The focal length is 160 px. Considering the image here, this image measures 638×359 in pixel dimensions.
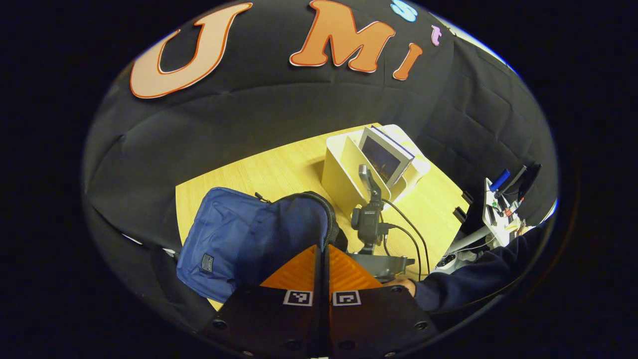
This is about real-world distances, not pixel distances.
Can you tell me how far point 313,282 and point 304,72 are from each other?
1.702 ft

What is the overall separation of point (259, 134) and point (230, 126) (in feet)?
0.407

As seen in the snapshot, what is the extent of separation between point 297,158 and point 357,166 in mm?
259

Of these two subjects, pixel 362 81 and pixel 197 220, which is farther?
pixel 362 81

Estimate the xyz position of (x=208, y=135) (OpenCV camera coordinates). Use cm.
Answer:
(-34.0, -15.9, 38.9)

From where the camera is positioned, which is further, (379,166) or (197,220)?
(379,166)

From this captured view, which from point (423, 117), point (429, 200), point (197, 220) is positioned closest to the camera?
point (197, 220)

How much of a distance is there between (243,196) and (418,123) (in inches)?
51.43

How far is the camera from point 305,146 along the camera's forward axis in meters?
0.670

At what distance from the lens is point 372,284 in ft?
0.243

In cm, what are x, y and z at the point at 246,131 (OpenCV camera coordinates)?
(-23.9, -18.8, 47.5)

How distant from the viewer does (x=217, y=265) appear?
0.835ft

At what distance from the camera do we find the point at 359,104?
0.644m

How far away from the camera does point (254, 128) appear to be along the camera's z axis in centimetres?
48.2

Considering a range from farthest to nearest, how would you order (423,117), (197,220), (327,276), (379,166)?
(423,117)
(379,166)
(197,220)
(327,276)

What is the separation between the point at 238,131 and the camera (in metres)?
0.450

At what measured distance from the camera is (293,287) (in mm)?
74

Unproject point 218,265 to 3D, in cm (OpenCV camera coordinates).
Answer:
(-22.3, 21.3, 25.6)

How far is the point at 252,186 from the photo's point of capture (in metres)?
0.520

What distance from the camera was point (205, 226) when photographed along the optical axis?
301 millimetres

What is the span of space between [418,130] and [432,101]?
0.322 m

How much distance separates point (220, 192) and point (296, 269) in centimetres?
35.1

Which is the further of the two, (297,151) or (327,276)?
(297,151)
